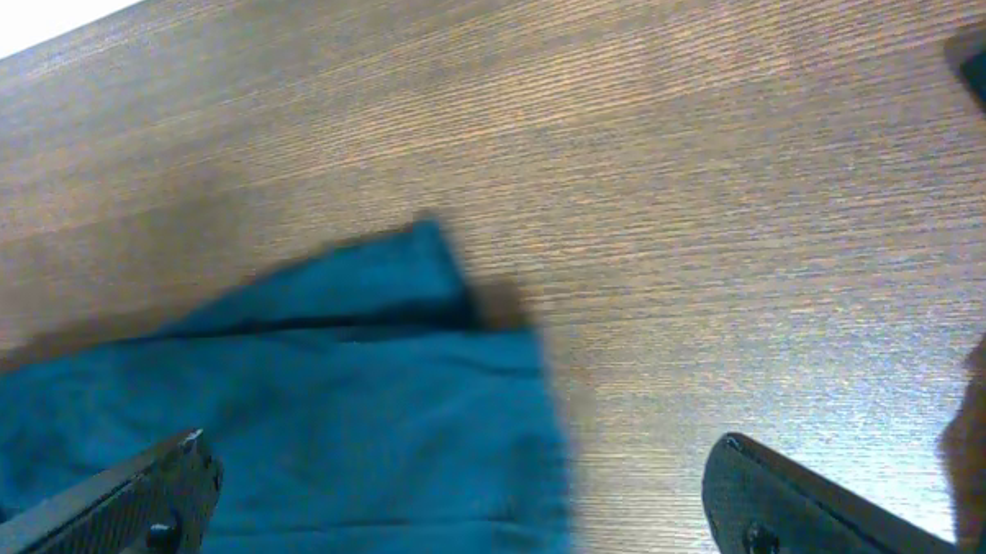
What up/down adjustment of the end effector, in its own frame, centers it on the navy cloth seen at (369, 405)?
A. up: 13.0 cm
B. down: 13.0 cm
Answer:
B
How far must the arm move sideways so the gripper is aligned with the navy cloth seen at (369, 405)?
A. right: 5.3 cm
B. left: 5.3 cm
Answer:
B
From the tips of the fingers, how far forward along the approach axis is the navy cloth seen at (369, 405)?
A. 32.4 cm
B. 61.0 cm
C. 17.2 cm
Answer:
C
